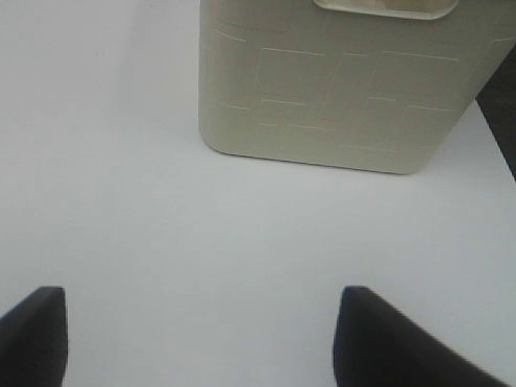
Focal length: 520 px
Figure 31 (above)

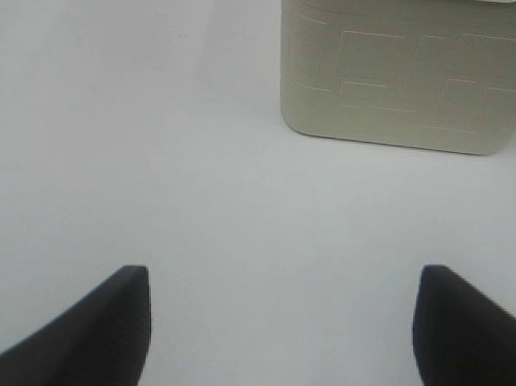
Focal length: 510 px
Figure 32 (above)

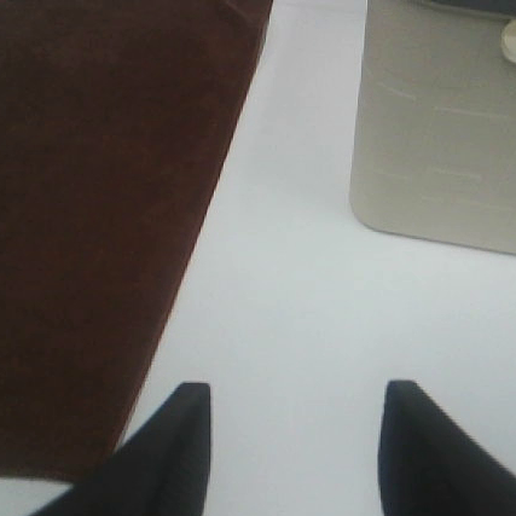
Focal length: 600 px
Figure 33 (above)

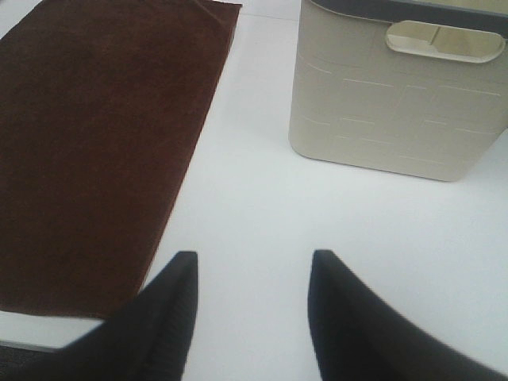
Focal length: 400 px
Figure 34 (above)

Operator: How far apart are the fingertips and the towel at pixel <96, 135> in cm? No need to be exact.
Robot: 41 cm.
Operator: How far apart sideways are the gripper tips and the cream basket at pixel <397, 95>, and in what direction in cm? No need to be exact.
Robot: Right 14 cm.
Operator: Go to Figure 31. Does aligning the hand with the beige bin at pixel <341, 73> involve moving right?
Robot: Yes.
